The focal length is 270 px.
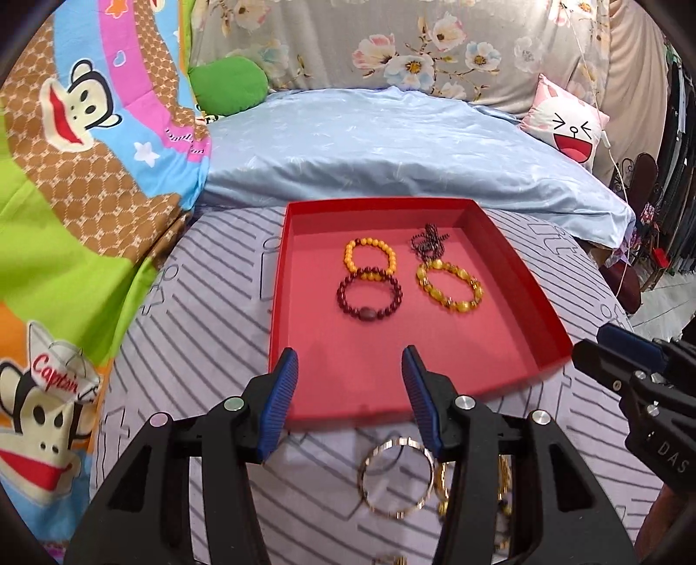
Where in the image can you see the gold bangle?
(397, 477)

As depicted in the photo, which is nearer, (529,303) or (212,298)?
(529,303)

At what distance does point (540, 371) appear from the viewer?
0.151m

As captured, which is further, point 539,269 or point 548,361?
point 539,269

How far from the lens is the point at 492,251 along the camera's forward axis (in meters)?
0.286

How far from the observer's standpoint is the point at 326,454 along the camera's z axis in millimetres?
167

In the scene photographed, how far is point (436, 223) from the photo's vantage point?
0.341m

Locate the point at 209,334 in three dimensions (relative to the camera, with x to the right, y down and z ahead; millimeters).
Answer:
(-136, 51, 234)

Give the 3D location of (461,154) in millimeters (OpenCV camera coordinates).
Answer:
(241, -272, 486)

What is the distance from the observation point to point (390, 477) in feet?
0.506

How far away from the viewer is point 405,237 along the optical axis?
332 mm

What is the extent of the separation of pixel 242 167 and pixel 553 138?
1.155 metres

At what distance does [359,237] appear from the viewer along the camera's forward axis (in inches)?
12.96

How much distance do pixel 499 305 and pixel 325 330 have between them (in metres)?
0.186

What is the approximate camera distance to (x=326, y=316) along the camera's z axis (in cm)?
25.1

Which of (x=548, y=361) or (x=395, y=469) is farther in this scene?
(x=548, y=361)

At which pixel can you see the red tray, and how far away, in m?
(513, 348), 0.221 m

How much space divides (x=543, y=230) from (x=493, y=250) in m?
0.191

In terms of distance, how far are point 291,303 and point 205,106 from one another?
2.931 feet
